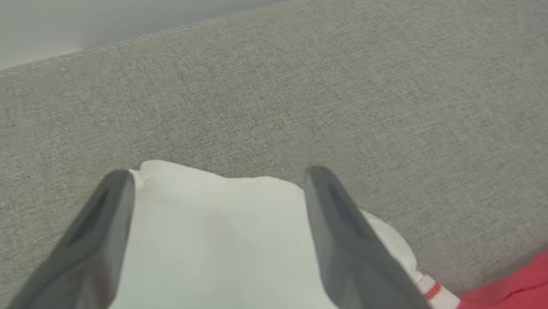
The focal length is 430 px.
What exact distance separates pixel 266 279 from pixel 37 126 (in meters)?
0.141

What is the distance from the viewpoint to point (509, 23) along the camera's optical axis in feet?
1.027

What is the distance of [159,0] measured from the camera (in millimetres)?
417

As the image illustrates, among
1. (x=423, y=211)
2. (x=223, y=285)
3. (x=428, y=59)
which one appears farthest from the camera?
(x=428, y=59)

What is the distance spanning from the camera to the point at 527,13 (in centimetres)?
32.2

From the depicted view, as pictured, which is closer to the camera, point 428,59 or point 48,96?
point 48,96

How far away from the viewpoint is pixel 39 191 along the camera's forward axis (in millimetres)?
200

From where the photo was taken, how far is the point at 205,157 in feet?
0.730

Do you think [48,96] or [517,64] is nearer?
[48,96]

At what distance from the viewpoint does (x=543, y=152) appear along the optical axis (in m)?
0.264

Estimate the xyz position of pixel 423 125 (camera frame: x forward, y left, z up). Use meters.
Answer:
(0.257, -0.085, 0.017)

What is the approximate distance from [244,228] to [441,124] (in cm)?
13.5

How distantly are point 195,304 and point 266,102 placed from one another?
0.377 feet

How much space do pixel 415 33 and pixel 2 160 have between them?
0.844 ft

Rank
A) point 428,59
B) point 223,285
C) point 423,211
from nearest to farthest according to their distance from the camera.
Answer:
point 223,285 → point 423,211 → point 428,59

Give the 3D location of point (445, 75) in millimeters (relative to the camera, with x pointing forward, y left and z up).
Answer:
(278, -107, 50)

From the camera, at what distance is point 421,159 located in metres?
0.245

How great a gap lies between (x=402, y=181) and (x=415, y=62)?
0.086 m

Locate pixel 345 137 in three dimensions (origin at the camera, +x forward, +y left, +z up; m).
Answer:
(0.243, -0.039, 0.010)

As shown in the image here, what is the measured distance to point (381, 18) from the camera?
295 millimetres

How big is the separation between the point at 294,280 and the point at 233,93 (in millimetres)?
108

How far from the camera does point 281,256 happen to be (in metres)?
0.202

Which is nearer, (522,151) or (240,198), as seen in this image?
(240,198)
